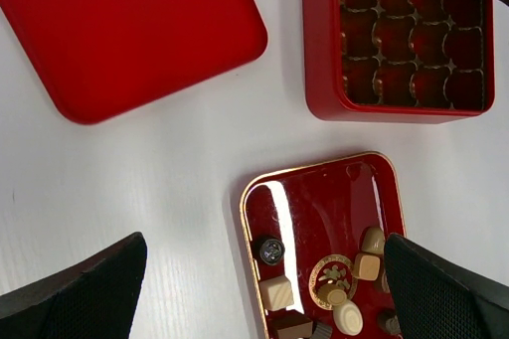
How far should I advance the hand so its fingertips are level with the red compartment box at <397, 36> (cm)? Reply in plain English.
That'd be 26.4 centimeters.
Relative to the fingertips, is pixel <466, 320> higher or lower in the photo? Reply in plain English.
Pixel <466, 320> is lower in the photo.
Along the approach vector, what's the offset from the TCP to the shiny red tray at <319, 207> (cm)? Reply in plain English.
The shiny red tray at <319, 207> is 15.3 centimeters ahead.
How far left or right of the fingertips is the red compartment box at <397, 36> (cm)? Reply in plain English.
12.1 centimeters to the right or so.
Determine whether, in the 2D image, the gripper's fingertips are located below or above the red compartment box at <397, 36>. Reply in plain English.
The gripper's fingertips appear below the red compartment box at <397, 36> in the 2D image.
